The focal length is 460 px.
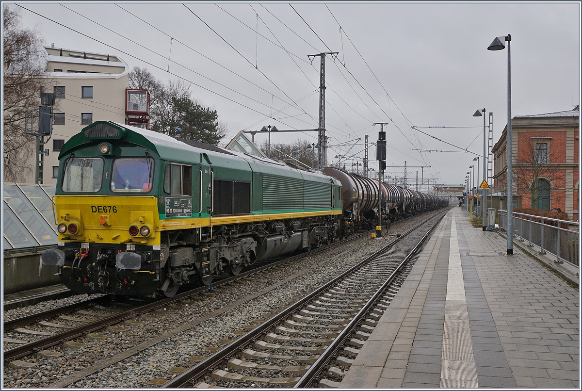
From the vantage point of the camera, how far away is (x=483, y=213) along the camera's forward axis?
3130 cm

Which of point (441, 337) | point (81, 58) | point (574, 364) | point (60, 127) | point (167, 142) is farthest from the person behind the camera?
point (81, 58)

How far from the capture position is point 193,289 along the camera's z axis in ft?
34.5

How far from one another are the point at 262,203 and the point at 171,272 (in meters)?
4.89

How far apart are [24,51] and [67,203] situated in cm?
2136

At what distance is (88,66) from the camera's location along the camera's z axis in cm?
4634

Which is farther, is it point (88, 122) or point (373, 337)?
point (88, 122)

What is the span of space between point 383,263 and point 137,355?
1082 centimetres

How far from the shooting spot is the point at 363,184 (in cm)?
2880

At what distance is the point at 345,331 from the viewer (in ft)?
23.8

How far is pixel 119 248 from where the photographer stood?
858cm

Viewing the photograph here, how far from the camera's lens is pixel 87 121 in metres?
41.6

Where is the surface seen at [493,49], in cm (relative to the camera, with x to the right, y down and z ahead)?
(718, -518, 1636)

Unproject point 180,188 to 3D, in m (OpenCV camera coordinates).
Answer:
(-2.22, -0.13, 9.30)

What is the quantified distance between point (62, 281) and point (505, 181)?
50.8 meters

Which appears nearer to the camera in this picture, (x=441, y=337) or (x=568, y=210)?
(x=441, y=337)

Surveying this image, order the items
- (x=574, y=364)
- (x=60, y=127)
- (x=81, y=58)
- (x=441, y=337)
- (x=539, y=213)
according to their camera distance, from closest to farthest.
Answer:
(x=574, y=364) → (x=441, y=337) → (x=539, y=213) → (x=60, y=127) → (x=81, y=58)

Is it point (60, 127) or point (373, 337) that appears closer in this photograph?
point (373, 337)

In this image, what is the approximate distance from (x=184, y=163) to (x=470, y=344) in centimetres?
618

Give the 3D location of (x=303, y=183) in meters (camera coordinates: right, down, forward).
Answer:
(0.47, -0.45, 17.42)

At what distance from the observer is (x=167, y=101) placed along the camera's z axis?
5191 centimetres

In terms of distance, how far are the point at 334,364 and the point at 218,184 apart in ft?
19.5

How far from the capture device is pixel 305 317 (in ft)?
29.0
